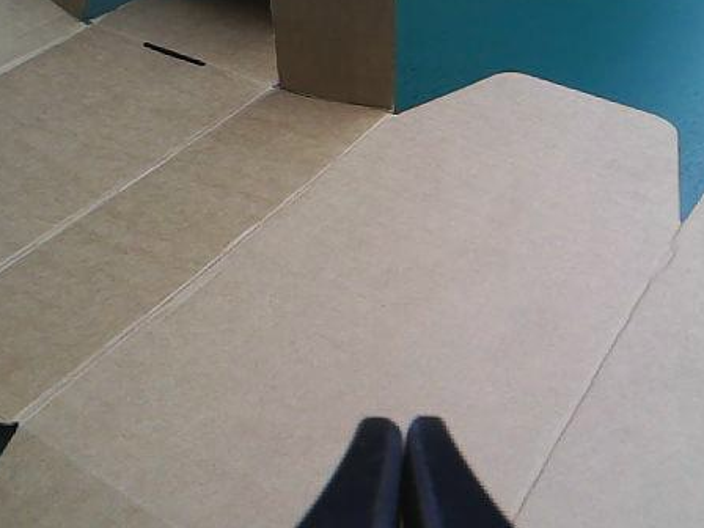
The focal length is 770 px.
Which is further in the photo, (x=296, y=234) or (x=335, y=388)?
(x=296, y=234)

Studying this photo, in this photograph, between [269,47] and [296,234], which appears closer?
[296,234]

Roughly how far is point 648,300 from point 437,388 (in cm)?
11.6

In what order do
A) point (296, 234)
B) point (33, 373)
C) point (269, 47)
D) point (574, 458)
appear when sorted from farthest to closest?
point (269, 47), point (296, 234), point (33, 373), point (574, 458)

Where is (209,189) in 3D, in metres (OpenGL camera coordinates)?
(-0.081, 0.043, -0.450)

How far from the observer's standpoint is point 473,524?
8.6 cm

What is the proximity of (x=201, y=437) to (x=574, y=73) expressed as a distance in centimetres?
36.6

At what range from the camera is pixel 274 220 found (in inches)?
16.73

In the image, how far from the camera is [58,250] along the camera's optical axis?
413 mm

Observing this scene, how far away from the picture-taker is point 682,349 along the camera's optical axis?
34.3 centimetres

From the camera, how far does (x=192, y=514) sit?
0.29 m

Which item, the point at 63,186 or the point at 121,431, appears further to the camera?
the point at 63,186

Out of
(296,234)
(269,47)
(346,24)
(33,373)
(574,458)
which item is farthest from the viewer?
(269,47)

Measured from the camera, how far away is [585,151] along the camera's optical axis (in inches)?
18.22

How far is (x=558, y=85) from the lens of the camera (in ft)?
1.72

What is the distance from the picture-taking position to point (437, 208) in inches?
16.82

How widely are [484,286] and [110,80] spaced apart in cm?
31.9

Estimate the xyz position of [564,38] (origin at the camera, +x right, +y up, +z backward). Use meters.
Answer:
(0.158, 0.168, -0.574)

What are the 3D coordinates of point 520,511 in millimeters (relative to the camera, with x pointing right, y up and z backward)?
(63, -93, -288)

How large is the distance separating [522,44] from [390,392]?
339 mm

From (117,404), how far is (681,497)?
230 mm

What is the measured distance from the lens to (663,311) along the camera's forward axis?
1.184ft

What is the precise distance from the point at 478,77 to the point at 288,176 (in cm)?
16.7
